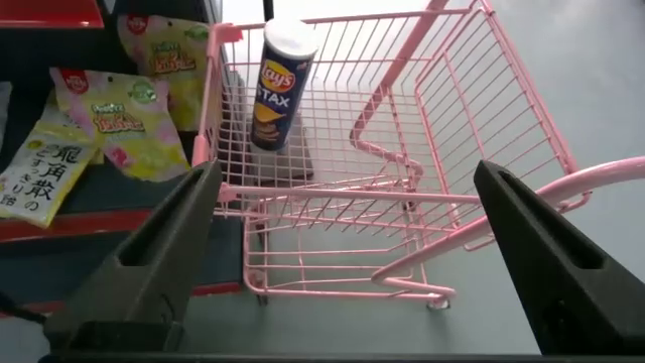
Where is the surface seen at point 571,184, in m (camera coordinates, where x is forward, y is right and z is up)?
(0.344, 0.263, -0.001)

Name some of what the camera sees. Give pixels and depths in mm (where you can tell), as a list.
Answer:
- can (274, 86): 432 mm
- cart (484, 121)

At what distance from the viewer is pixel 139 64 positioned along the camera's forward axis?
0.596 metres

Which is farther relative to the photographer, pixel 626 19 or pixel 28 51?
pixel 626 19

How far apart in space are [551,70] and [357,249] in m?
1.516

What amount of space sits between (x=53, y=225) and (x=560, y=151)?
790mm

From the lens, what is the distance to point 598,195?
1380 millimetres

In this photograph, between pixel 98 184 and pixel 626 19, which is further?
pixel 626 19

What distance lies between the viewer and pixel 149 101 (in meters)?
0.482

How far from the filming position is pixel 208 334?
96.4cm

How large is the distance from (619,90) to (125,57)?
7.371ft

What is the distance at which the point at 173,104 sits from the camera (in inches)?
24.22

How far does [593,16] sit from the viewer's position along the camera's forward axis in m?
2.036

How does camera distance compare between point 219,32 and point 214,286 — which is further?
point 214,286

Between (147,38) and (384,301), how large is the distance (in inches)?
37.11

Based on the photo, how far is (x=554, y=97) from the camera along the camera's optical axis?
1.650m

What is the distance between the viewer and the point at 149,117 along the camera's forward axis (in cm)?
49.7

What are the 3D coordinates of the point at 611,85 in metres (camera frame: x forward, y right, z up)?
(1.744, 1.539, 0.517)
